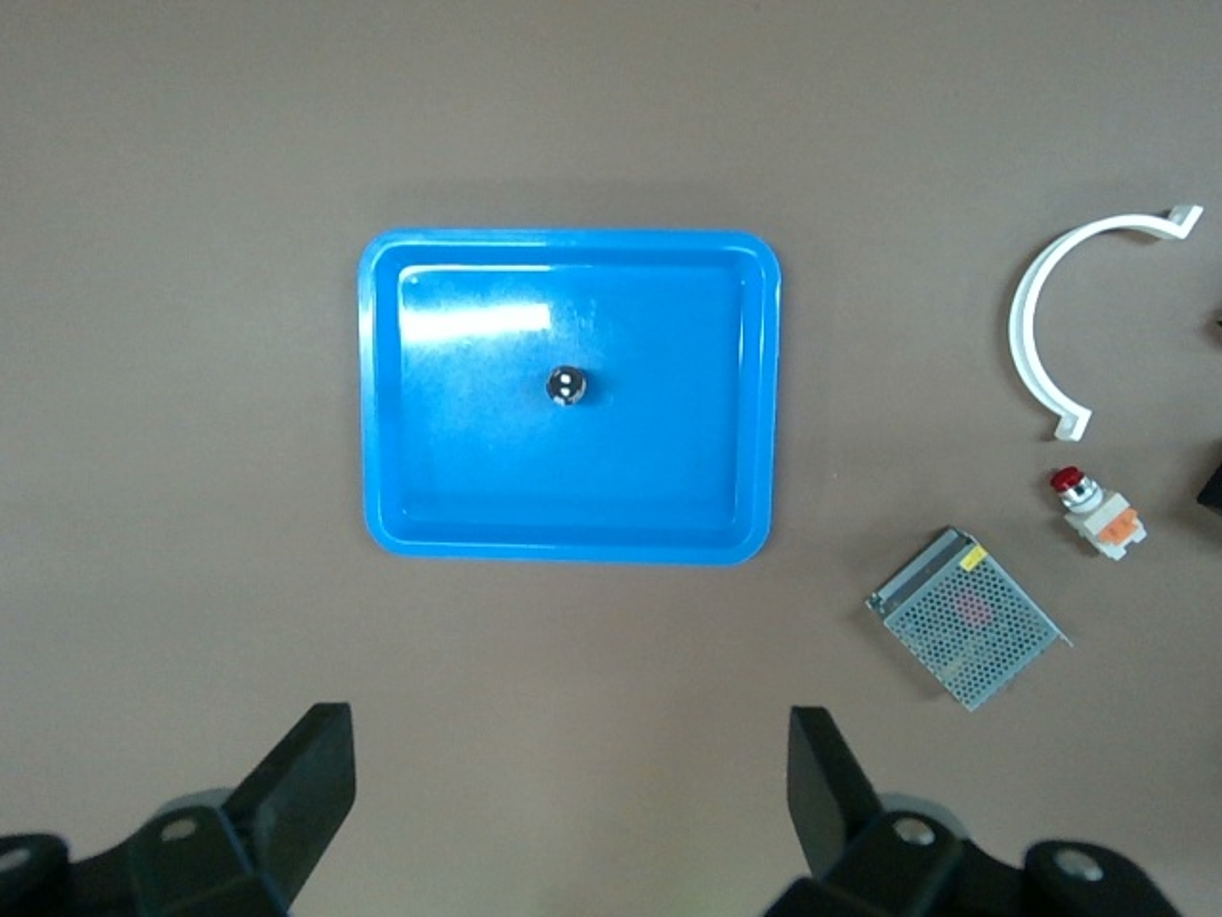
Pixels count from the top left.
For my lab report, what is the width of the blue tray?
33.5 centimetres
